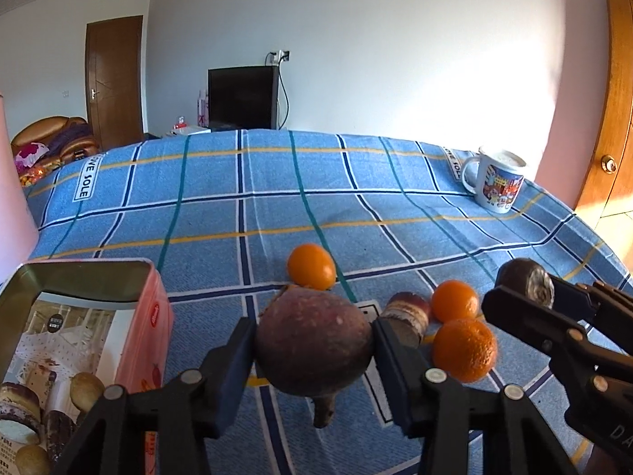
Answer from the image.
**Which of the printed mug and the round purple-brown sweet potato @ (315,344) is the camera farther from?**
Farther: the printed mug

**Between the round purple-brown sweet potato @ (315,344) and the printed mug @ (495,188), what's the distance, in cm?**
Around 43.6 centimetres.

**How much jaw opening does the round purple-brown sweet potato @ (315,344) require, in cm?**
That'd be about 4.4 centimetres.

